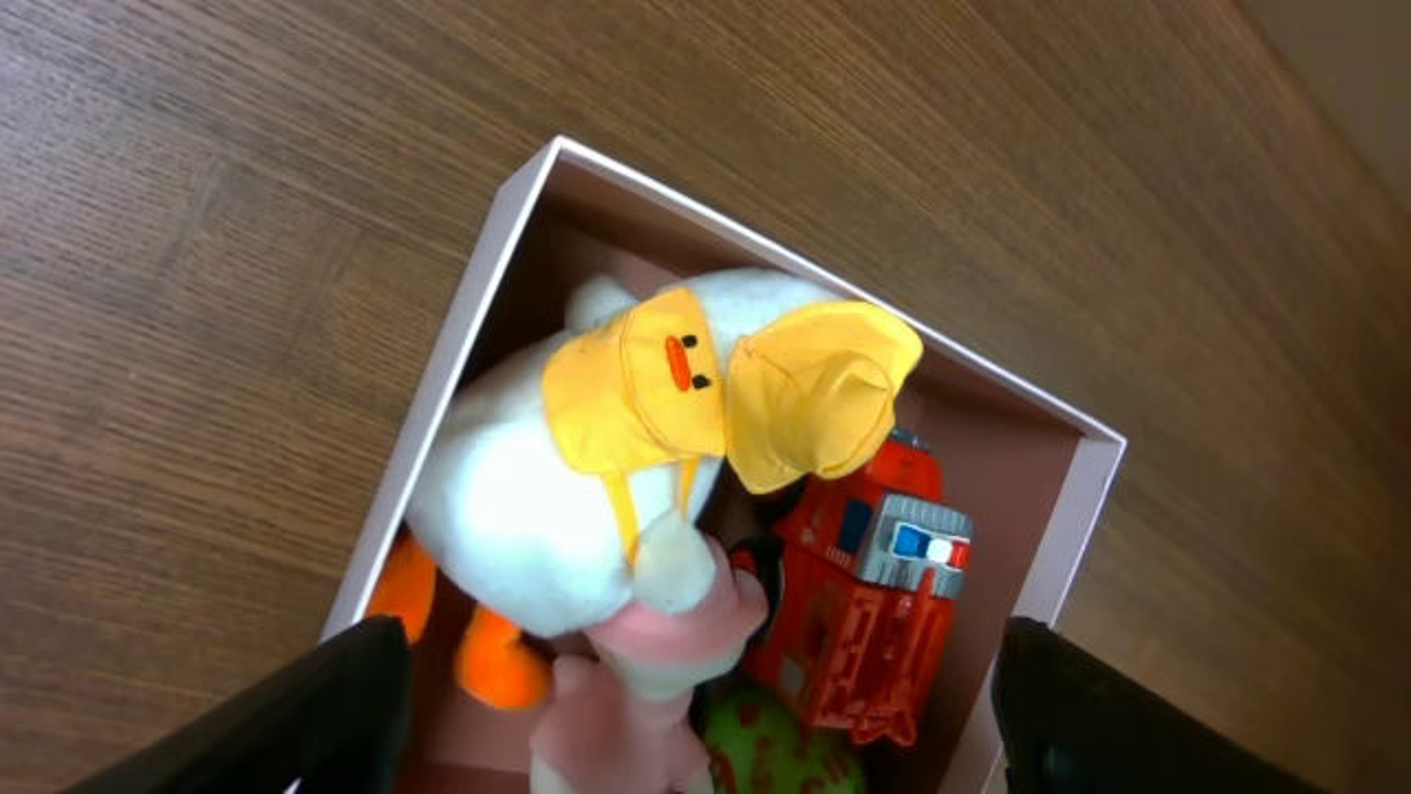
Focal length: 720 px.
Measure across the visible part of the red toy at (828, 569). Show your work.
True size ≈ 7.4 cm
Opposite edges: (741, 543), (951, 608)
Size in the image = √((951 - 741)² + (608 - 543)²) = 220 px
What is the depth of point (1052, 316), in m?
0.33
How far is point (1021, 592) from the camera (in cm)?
22.6
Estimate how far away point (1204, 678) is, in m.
0.41
